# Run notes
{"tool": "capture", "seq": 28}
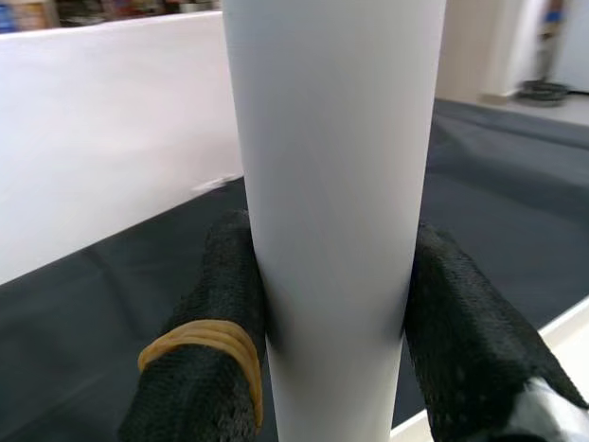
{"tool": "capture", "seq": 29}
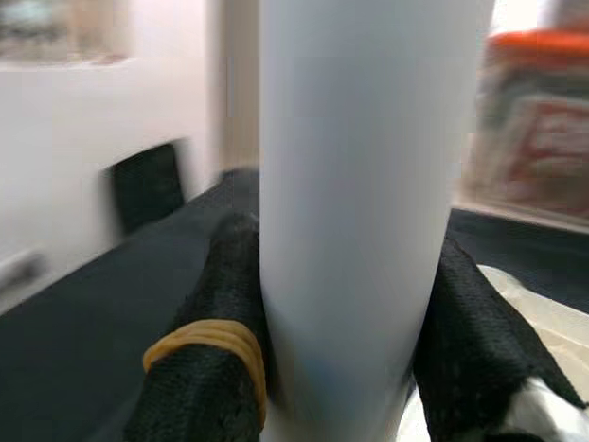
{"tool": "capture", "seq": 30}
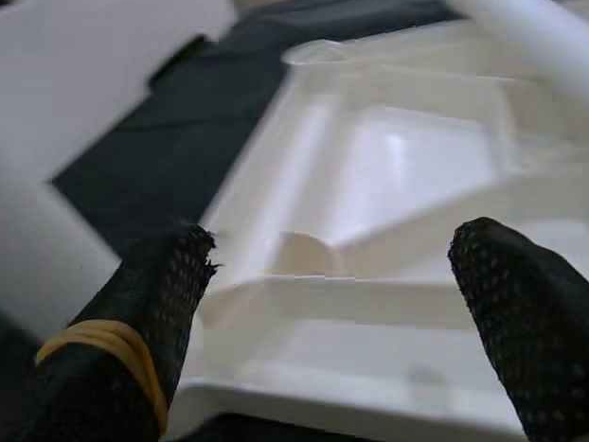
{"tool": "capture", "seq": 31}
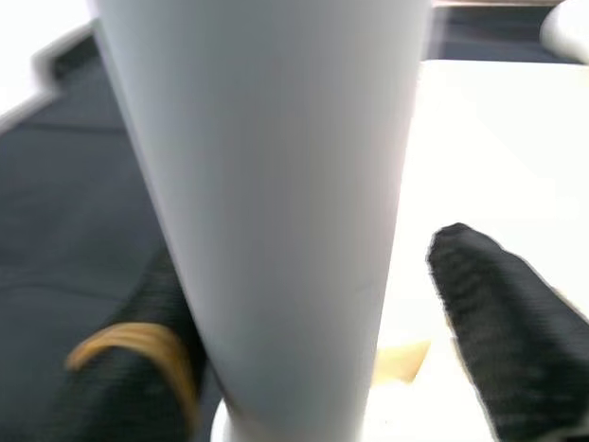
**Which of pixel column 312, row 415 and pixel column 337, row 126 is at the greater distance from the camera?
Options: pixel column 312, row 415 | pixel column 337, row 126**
pixel column 312, row 415

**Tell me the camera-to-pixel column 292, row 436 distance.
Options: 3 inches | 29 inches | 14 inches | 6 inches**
3 inches

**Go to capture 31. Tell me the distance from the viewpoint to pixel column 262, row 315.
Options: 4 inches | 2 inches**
2 inches

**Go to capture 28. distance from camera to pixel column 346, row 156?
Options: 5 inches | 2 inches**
2 inches

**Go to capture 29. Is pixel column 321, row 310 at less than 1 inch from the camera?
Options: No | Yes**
No

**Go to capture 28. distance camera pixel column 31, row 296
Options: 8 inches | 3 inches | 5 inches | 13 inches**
13 inches

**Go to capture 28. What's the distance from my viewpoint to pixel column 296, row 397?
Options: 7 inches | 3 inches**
3 inches

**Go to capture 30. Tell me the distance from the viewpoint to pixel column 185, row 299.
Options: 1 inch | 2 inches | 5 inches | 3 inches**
3 inches

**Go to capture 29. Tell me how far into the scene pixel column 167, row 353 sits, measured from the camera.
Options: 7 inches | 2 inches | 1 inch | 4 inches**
2 inches

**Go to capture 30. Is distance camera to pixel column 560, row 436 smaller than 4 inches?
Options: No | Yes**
Yes

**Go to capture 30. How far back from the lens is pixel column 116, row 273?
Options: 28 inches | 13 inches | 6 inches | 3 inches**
3 inches

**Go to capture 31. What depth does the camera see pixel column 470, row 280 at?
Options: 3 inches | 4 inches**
3 inches

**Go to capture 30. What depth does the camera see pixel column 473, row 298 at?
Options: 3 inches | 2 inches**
3 inches

